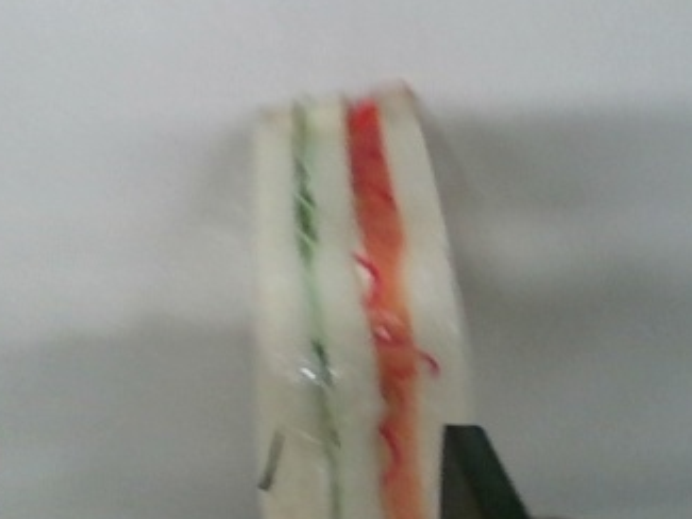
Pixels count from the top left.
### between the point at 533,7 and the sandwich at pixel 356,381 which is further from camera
The point at 533,7 is deeper.

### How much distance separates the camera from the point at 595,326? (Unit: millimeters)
That's 274mm.

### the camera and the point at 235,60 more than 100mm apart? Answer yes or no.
yes

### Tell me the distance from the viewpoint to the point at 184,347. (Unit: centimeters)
The point at 184,347 sits about 27.3cm away.

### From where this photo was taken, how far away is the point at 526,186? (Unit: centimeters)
It's 25.9cm away.

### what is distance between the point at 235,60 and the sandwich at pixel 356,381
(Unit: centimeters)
~10.4cm

